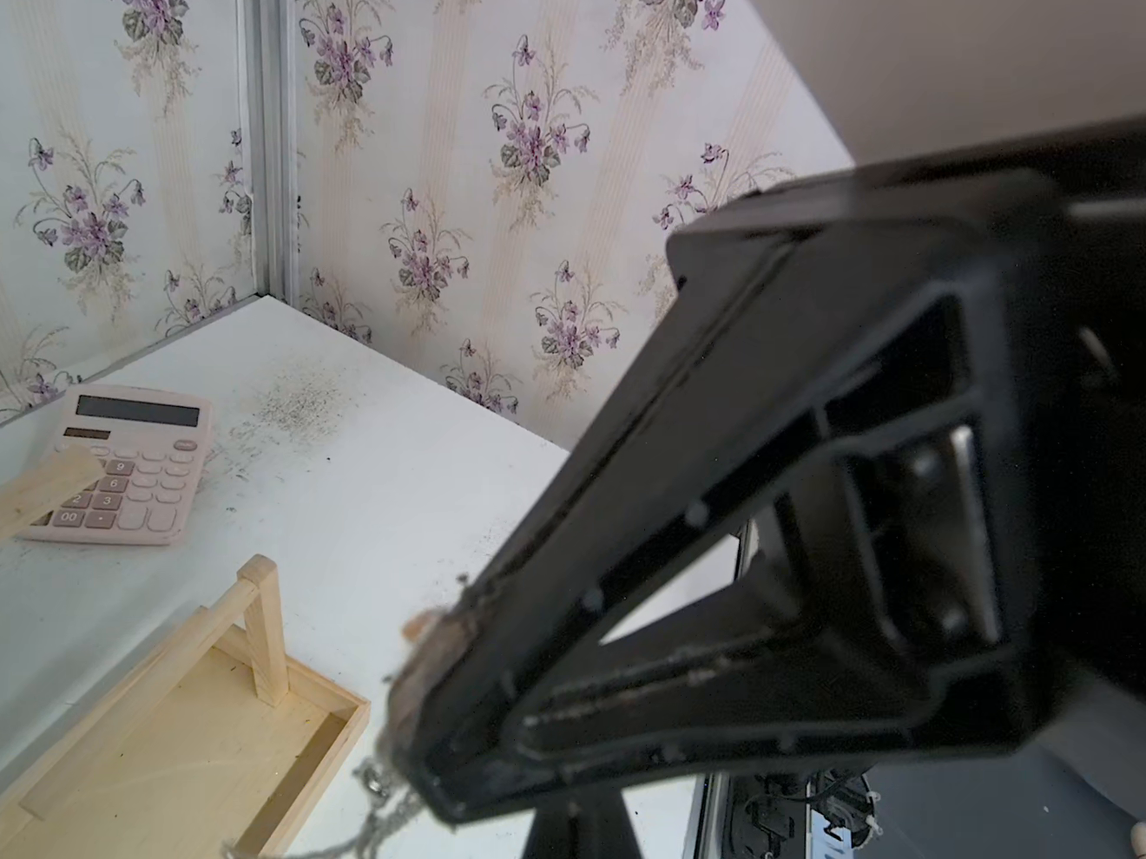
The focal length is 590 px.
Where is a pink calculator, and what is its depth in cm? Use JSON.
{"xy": [139, 429], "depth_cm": 54.5}
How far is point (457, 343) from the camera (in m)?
0.811
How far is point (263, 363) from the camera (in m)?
0.698
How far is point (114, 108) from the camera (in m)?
0.554
